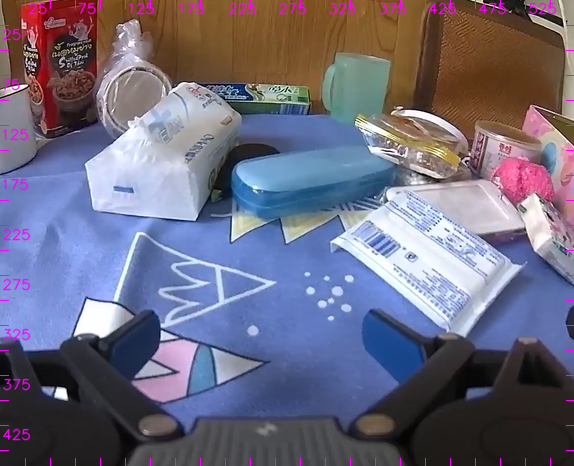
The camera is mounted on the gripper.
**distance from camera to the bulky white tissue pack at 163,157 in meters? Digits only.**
0.235

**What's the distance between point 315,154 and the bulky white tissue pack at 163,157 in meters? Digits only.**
0.121

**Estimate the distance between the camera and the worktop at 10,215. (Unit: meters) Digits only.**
0.245

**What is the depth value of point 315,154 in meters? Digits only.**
0.291

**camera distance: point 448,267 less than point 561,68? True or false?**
True.

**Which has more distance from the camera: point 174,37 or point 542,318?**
point 174,37

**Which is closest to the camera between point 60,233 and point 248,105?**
point 60,233

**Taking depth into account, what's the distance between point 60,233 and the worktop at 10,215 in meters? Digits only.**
0.069

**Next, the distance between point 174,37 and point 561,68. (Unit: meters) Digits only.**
0.743

